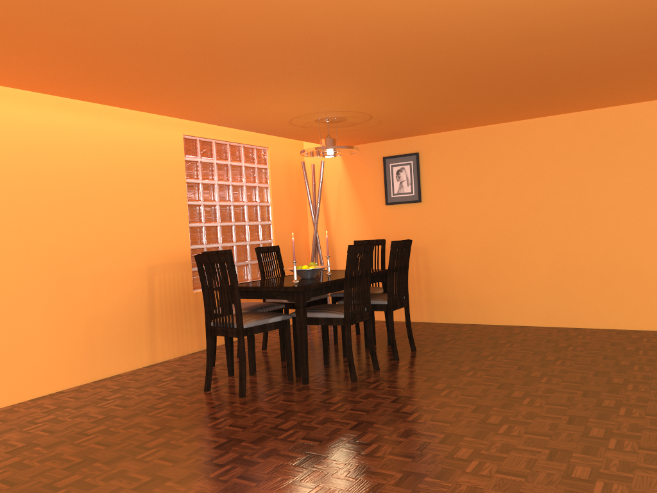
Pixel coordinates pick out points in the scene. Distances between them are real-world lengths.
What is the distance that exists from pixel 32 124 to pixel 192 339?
76.3 inches

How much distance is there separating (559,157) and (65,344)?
3877 mm

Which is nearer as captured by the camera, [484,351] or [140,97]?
[140,97]

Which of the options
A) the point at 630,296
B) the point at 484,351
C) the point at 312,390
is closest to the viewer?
the point at 312,390

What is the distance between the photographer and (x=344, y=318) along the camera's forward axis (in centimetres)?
336

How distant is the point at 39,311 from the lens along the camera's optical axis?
342cm

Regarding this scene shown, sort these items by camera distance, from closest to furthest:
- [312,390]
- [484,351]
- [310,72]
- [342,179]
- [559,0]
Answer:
[559,0] < [310,72] < [312,390] < [484,351] < [342,179]

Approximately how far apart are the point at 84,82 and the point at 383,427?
7.34 feet

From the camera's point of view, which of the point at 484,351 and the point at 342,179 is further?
the point at 342,179

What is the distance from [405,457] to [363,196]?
11.8 feet

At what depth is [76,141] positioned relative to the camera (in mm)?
3677

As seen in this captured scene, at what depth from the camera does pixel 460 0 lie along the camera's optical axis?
2120 mm

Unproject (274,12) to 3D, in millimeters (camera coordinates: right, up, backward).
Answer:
(-203, 874, -2126)

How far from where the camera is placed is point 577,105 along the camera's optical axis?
4.23 m

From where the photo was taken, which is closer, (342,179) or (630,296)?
(630,296)

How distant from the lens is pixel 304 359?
332 cm

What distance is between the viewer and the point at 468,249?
16.4ft

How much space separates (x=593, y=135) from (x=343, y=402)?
9.83ft

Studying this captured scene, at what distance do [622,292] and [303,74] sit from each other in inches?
120

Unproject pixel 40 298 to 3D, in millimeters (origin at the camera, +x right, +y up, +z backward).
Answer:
(-1738, -312, -3436)

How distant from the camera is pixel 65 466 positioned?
2303mm

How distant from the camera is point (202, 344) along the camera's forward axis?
4558mm

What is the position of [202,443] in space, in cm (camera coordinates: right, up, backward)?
(-55, -85, -247)
